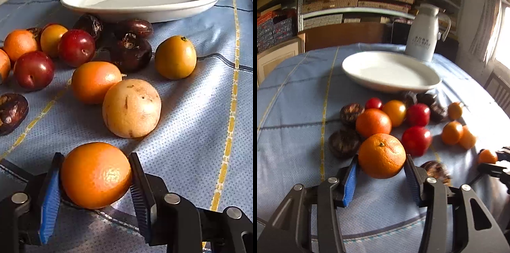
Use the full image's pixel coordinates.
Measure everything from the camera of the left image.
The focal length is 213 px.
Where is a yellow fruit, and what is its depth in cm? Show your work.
Pixel: (131, 108)
Edge pixels: (127, 138), (135, 78)
Size in the image = √((135 - 127)² + (138 - 78)²) = 61 px
Actual size ≈ 4.1 cm
Depth = focal length × actual size / size in the image = 213 × 4.1 / 61 = 14.3 cm
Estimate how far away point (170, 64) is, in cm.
16.5
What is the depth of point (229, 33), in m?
0.212
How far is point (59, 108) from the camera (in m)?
0.185
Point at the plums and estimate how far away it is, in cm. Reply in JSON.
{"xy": [33, 70], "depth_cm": 19.2}
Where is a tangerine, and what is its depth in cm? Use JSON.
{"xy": [95, 175], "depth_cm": 9.8}
